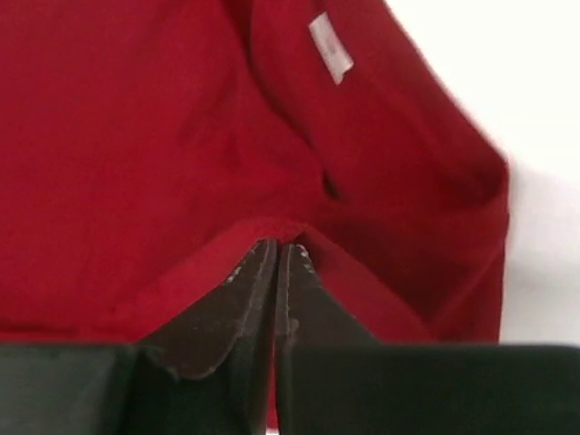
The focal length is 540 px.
<question>What's the z-distance of pixel (x=185, y=344) from the camera?
A: 5.7 inches
B: 3.2 inches</question>
<answer>B</answer>
<question>What's the z-distance of pixel (x=438, y=346) from the camera?
A: 0.8 inches
B: 1.4 inches
C: 2.7 inches
D: 5.0 inches</question>
<answer>B</answer>
<question>What's the z-distance of pixel (x=36, y=66) from the camera?
A: 12.1 inches
B: 3.5 inches
C: 6.5 inches</question>
<answer>A</answer>
